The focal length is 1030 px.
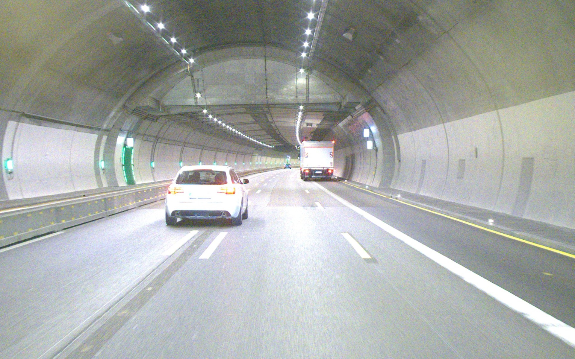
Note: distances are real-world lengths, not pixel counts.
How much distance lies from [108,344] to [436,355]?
107 inches

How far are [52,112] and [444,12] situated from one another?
779 inches

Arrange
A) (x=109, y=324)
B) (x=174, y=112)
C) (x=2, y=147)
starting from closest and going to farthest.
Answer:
(x=109, y=324)
(x=2, y=147)
(x=174, y=112)

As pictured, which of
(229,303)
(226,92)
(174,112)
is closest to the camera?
(229,303)

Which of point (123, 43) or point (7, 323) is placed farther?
point (123, 43)

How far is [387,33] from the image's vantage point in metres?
38.9

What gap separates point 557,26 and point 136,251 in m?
10.4

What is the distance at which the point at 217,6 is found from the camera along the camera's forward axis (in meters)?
43.7

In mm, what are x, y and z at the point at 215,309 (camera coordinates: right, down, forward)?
(-723, 1372, 10558)

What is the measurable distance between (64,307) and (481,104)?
2467 cm

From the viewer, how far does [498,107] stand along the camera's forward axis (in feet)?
102

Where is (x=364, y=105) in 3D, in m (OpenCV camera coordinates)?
(4.93, -4.39, 64.10)

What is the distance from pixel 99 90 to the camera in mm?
47939

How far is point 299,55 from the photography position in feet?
196

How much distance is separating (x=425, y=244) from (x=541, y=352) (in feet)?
35.5

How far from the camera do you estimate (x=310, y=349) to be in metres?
8.36

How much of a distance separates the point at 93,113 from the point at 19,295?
3962cm

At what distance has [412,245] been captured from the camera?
62.7 feet

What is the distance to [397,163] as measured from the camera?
59.8m

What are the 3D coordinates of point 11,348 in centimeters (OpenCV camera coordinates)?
(-224, 140, 838)

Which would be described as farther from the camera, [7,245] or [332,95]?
[332,95]

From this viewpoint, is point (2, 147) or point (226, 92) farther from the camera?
point (226, 92)

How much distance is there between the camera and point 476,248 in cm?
1829
